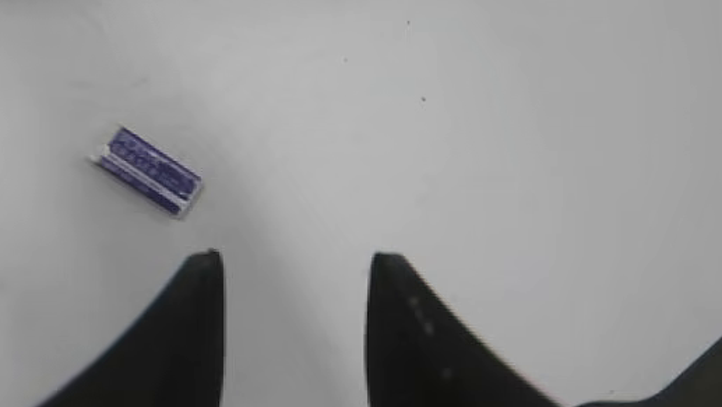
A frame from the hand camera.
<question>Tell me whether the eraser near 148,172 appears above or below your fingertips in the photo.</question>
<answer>above</answer>
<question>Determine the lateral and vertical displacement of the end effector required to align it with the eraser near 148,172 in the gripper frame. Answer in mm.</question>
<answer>61 to the left, 53 down</answer>
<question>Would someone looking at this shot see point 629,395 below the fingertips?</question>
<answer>yes</answer>
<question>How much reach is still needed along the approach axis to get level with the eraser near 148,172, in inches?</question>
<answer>6.6</answer>
